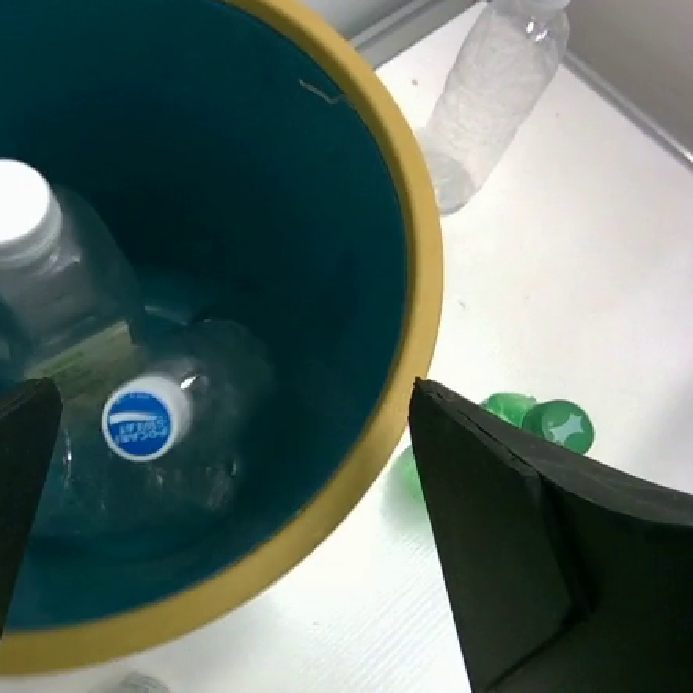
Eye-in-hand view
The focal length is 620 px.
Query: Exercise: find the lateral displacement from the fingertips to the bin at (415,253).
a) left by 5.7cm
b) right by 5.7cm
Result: b) right by 5.7cm
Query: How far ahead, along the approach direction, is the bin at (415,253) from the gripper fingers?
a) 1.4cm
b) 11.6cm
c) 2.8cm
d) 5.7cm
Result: d) 5.7cm
